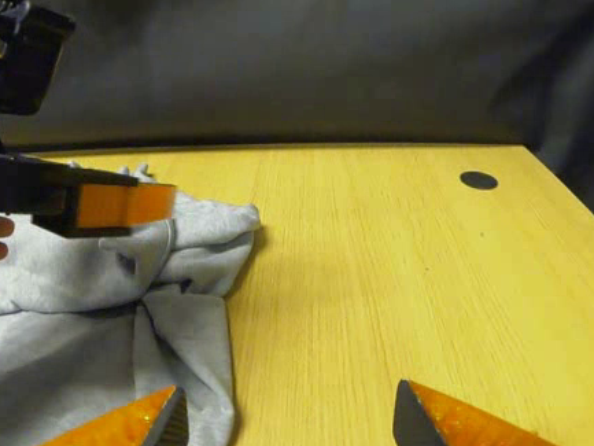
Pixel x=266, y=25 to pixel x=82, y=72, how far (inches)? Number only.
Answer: 12.2
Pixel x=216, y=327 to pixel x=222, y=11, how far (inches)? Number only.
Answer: 20.1
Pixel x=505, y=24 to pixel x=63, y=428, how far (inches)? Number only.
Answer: 31.5
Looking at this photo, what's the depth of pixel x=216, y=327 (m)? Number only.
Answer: 0.345
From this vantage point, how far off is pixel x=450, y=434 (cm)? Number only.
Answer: 10.8
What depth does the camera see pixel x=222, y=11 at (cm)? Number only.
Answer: 58.0
